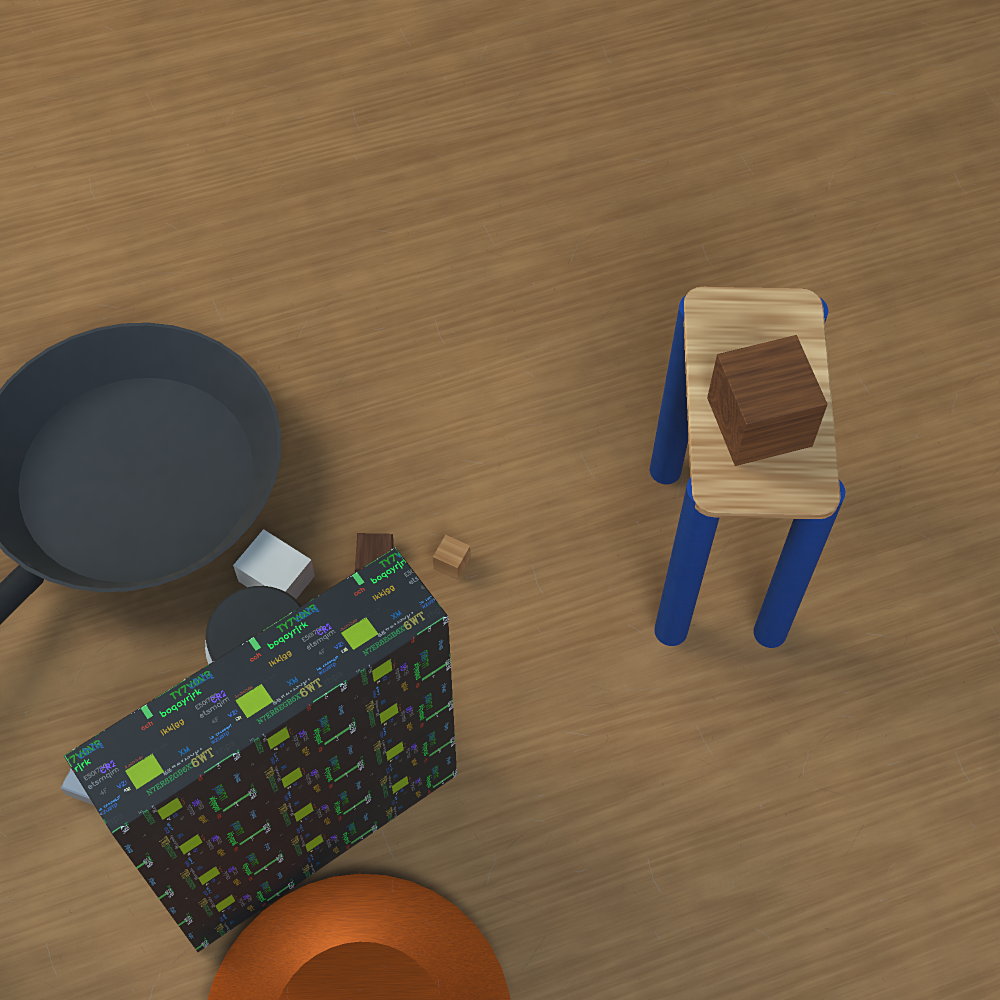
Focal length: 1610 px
Prompt: How far away from the viewer does the block at x=274, y=565 sit? Tell me briefly.
Response: Roughly 122.1 centimeters.

Prompt: I'd like the distance from the camera to the cube at x=451, y=557. Tell me briefly.
Response: It's 123.4 centimeters away.

Prompt: Can you tell how far the pan at x=130, y=459 is from the camera? Tell me briefly.
Response: That's 129.2 centimeters.

Prompt: Farther one, the spot at x=483, y=922 or the box at x=281, y=750? Tell me briefly.
Response: The spot at x=483, y=922 is further.

Prompt: Straight-line distance, the box at x=281, y=750 to the pan at x=130, y=459? Tell me briefly.
Response: My estimate is 44.6 centimeters.

Prompt: Please tell me the depth of the spot at x=264, y=622 as seen from the camera. Tell me briefly.
Response: Its depth is about 108.7 centimeters.

Prompt: hey which is further back, the spot at x=412, y=658 or the spot at x=279, y=221
Tell me briefly.
Response: I'd go with the spot at x=279, y=221.

Prompt: If I drew a straight line from the block at x=274, y=565 to the cube at x=451, y=557, how long would it be? Tell me briefly.
Response: I'd say 13.4 centimeters.

